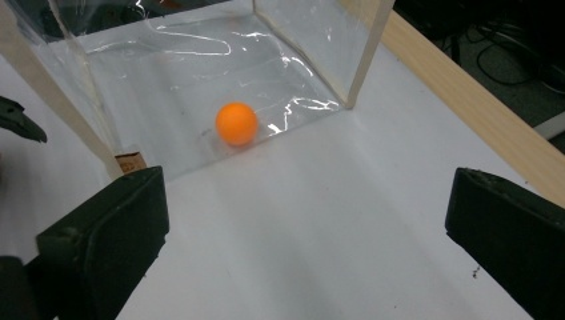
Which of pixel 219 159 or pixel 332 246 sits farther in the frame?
pixel 219 159

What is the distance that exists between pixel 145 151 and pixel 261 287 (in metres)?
0.167

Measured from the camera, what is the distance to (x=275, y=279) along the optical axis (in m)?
0.230

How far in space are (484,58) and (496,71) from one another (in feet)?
0.300

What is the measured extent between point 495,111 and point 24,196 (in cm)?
51.7

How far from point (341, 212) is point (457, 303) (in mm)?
114

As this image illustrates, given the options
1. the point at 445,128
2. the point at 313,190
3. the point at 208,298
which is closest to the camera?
the point at 208,298

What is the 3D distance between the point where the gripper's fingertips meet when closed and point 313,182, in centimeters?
16.5

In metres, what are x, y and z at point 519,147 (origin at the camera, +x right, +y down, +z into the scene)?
(0.280, -0.014, 0.339)

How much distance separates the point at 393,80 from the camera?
353 millimetres

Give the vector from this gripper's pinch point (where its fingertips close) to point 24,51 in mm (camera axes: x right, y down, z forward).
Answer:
(-124, -55, 16)

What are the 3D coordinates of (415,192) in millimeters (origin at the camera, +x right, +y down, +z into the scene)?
(128, 32, 277)

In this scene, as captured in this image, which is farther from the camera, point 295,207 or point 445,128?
point 445,128

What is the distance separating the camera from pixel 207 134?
11.60 inches

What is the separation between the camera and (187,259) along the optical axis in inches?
9.17

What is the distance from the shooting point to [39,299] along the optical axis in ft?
0.174

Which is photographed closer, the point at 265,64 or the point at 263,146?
the point at 263,146

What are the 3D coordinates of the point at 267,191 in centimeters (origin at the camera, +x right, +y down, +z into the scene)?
(-1.4, 3.0, 26.8)

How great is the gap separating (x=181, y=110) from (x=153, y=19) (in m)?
0.157

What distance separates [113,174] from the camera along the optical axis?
217 millimetres

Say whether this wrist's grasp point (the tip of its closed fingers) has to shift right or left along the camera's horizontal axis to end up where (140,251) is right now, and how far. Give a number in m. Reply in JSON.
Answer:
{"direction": "left", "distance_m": 0.043}

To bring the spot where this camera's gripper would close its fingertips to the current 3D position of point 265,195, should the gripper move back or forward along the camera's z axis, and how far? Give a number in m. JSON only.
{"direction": "forward", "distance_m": 0.153}

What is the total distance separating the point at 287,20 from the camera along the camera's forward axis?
39.6 centimetres

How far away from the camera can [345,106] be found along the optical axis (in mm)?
323

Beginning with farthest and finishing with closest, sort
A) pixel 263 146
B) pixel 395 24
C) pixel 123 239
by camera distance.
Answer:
pixel 395 24 > pixel 263 146 > pixel 123 239

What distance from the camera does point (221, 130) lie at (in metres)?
0.270

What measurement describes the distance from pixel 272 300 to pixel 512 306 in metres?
0.193
